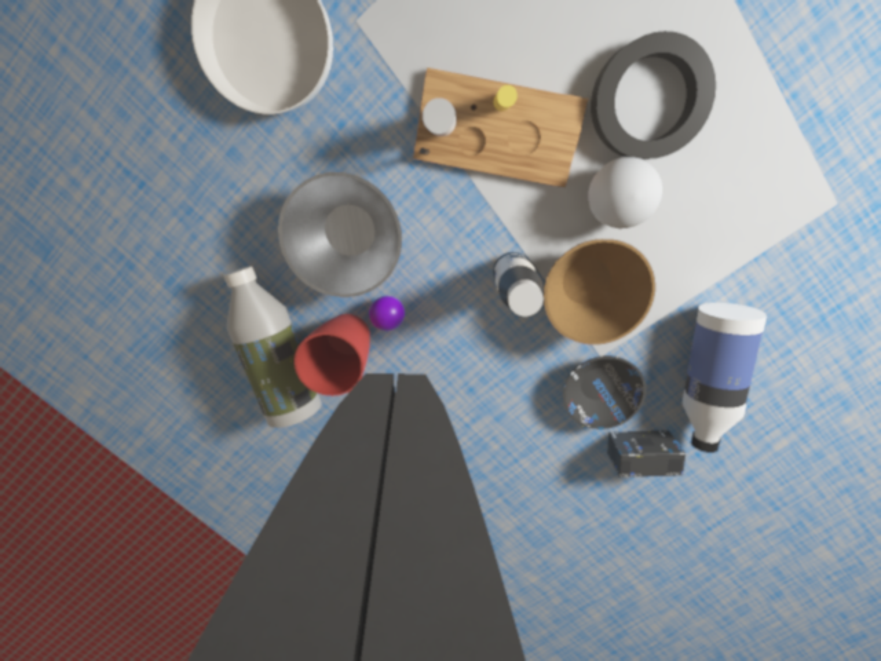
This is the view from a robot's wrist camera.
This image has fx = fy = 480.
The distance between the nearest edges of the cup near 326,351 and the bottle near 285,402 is 1.8 cm.
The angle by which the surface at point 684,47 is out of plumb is 90 deg.
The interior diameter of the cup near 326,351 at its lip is 6.6 cm.
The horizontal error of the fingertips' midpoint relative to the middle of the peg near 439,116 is 8.9 cm.
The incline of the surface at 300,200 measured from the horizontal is 59 deg.
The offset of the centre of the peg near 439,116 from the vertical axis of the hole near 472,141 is 3.6 cm.
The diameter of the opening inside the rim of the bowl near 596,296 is 10.5 cm.
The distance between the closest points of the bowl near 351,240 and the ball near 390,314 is 2.4 cm.
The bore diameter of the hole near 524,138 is 3.3 cm.
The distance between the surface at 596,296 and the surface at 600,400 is 13.2 cm.
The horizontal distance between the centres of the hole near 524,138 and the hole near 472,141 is 5.2 cm.
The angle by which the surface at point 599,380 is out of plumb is 90 deg.
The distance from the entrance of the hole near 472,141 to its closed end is 0.6 cm.
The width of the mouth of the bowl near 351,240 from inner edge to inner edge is 11.8 cm.
